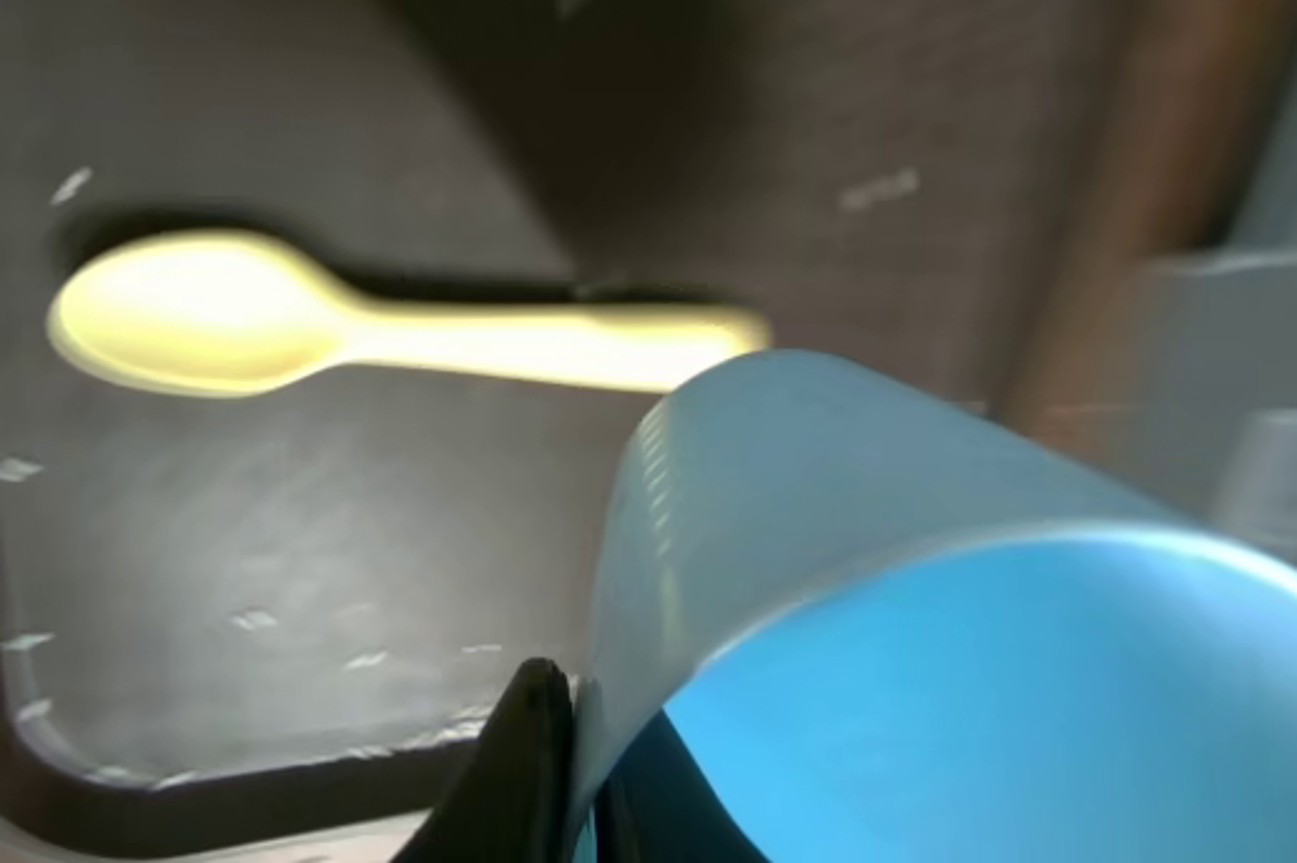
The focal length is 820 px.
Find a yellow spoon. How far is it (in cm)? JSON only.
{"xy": [201, 312], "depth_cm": 16.7}
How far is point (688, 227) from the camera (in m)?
0.209
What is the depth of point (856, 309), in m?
0.240
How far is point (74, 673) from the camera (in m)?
0.197
